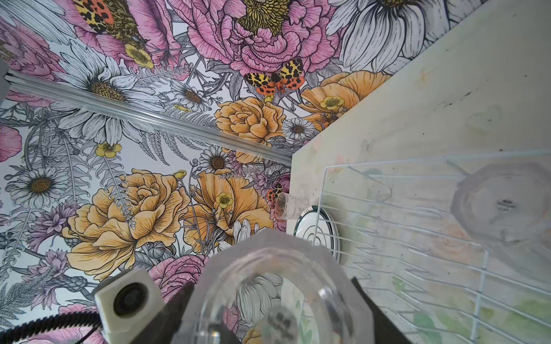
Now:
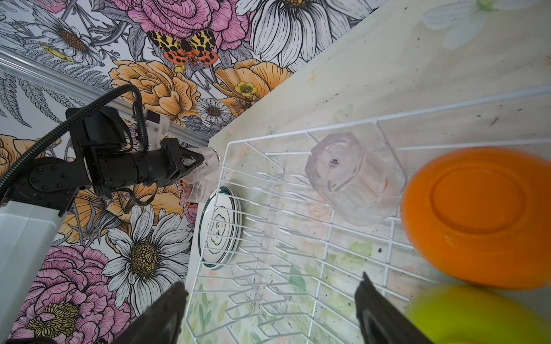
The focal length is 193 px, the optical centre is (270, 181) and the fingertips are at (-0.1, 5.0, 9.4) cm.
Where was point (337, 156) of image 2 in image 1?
[510, 196]
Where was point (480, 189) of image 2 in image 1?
out of view
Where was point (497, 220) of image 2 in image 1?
out of view
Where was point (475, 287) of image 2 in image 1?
out of view
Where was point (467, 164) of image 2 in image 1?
out of view
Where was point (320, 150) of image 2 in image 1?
[475, 185]
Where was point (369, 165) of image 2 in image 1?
out of view
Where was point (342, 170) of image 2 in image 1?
[527, 218]
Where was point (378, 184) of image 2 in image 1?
out of view
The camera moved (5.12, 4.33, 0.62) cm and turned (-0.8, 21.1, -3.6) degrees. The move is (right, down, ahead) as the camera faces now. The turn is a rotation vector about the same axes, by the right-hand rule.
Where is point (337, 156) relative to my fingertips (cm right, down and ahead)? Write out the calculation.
Same point in image 1: (510, 196)
Lens distortion: small
Without the rotation = (510, 196) rotated by (0.8, -21.1, 3.6) degrees = (381, 199)
Parallax in x = 381 - 337 = 44 px
Pixels from centre = 381 - 270 = 111 px
Depth = (focal length * move right - pixels from centre * move ahead) / parallax = (193 * 5.12 - 111 * 0.62) / 44 = (988.16 - 68.82) / 44 = 919.34 / 44 = 20.9 cm
Right of the camera = (x - centre x) * depth / focal length = (337 - 270) * 20.9 / 193 = 7.3 cm
Down from the camera = (y - centre y) * depth / focal length = (156 - 181) * 20.9 / 193 = -2.7 cm
From the fingertips = (right, down, depth) - fingertips = (7.3, -2.7, 20.9) - (-0.1, 5.0, 9.4) = (7.4, -7.7, 11.5) cm
Would closing now pinch that exact spot? no
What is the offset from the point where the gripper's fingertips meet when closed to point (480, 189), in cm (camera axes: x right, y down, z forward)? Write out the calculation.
Same point in image 1: out of view, so can't triangulate
Estimated depth: about 14.2 cm
Right of the camera = (x - centre x) * depth / focal length = (480 - 270) * 14.2 / 193 = 15.5 cm
Down from the camera = (y - centre y) * depth / focal length = (189 - 181) * 14.2 / 193 = 0.6 cm
From the fingertips = (right, down, depth) - fingertips = (15.5, 0.6, 14.2) - (-0.1, 5.0, 9.4) = (15.6, -4.4, 4.8) cm
Would closing now pinch that exact spot? no
